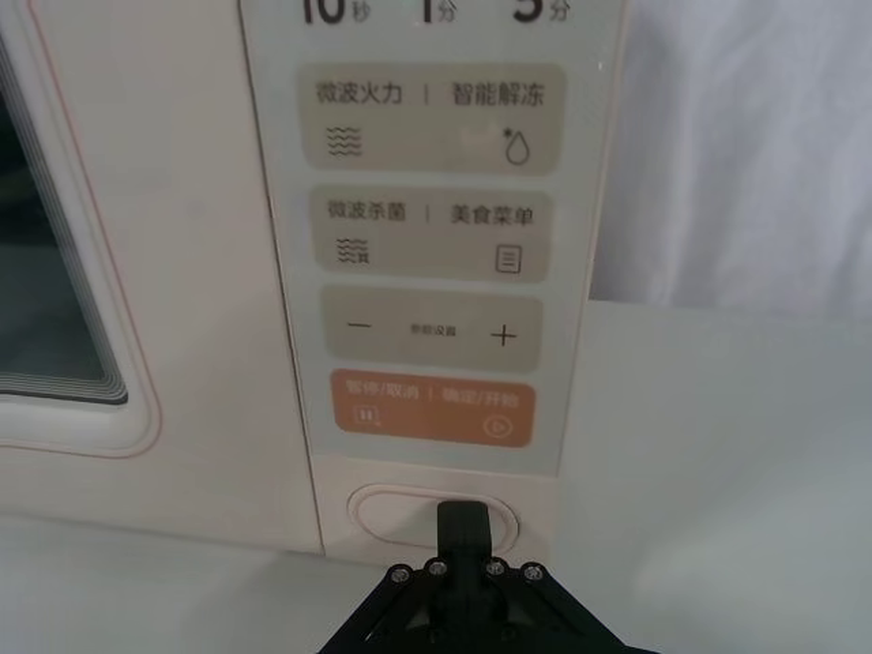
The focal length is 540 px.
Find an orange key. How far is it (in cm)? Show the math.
Pixel: (429, 406)
Endpoints: (333, 399), (533, 417)
Span in the image = sqrt((533 - 333)**2 + (417 - 399)**2) = 201 px
Physical span ~ 5.8 cm
Distance from the camera = focal length * physical span / span in the image = 540 * 5.8 / 201 = 15.6 cm
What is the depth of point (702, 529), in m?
0.227
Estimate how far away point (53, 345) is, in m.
0.176
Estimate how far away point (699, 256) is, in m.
0.469
